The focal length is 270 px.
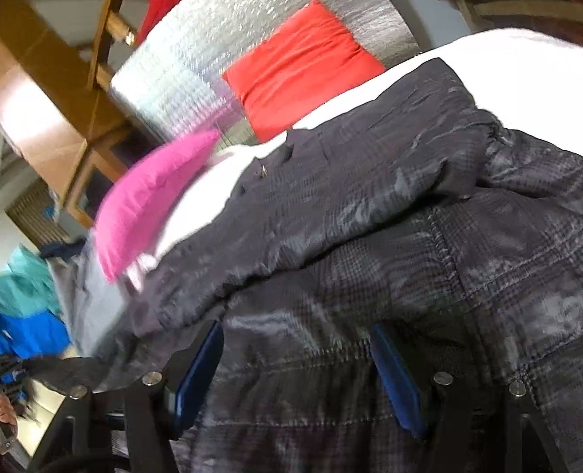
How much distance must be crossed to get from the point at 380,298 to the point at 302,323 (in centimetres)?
4.4

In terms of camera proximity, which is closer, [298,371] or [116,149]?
[298,371]

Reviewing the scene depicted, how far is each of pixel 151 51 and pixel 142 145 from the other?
38.8cm

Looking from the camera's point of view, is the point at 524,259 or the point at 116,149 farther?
the point at 116,149

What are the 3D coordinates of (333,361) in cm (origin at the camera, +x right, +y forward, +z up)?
(1.9, 11.0, -5.5)

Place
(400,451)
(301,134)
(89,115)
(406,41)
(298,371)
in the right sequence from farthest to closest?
(89,115)
(406,41)
(301,134)
(298,371)
(400,451)

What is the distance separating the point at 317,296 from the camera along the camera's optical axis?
0.144m

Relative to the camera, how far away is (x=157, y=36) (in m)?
0.666

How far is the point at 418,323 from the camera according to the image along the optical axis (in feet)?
0.320

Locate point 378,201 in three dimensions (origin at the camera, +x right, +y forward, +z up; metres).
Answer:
(0.045, 0.137, 0.018)

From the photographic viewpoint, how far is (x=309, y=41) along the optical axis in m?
0.612

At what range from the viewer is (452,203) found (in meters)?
0.122

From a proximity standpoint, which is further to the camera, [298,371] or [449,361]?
[298,371]

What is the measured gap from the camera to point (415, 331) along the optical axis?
0.097 m

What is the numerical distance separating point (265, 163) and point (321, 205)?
0.912 feet

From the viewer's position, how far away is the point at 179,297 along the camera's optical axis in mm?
228

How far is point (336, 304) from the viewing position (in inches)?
5.22

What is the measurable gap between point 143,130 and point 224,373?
42.25 inches

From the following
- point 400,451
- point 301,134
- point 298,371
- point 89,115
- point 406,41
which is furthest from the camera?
point 89,115

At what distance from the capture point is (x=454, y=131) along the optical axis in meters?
0.112

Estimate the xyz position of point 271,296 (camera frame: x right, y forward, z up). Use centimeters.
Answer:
(-1.3, 17.1, -3.8)

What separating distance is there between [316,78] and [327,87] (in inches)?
1.75
